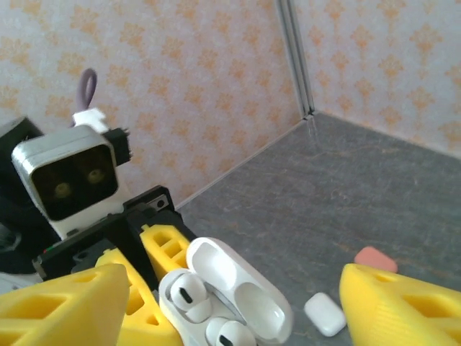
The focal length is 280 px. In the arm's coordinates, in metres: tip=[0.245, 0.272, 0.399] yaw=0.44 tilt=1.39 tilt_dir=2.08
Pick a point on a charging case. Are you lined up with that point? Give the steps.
Charging case: pixel (243, 297)
Going straight down, the gripper lands at: (268, 331)
Gap right in the picture ≈ -0.008 m
Gap up in the picture ≈ 0.013 m
Picture right, in the arm's axes = (cos(yaw), sin(yaw)) = (cos(0.44), sin(0.44)) = (0.905, 0.426)
Picture up, in the arm's axes = (-sin(yaw), cos(yaw)) = (-0.426, 0.905)
Move = gap right × picture right + gap up × picture up = -0.008 × (0.905, 0.426) + 0.013 × (-0.426, 0.905) = (-0.013, 0.008) m
New position = tip + move = (0.245, 0.272) + (-0.013, 0.008) = (0.232, 0.280) m
Length of the move = √((-0.013)² + 0.008²) = 0.015 m
Lined up (within 0.02 m)? 0.015 < 0.02, so yes
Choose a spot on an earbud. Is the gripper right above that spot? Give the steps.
Earbud: pixel (223, 331)
Going straight down, the gripper lands at: (268, 331)
Gap right in the picture ≈ -0.017 m
Gap up in the picture ≈ -0.001 m
Picture right, in the arm's axes = (cos(yaw), sin(yaw)) = (cos(0.44), sin(0.44)) = (0.905, 0.426)
Picture up, in the arm's axes = (-sin(yaw), cos(yaw)) = (-0.426, 0.905)
Move = gap right × picture right + gap up × picture up = -0.017 × (0.905, 0.426) + (-0.001) × (-0.426, 0.905) = (-0.015, -0.008) m
New position = tip + move = (0.245, 0.272) + (-0.015, -0.008) = (0.230, 0.264) m
Length of the move = √((-0.015)² + (-0.008)²) = 0.017 m
Lined up (within 0.02 m)? 0.017 < 0.02, so yes
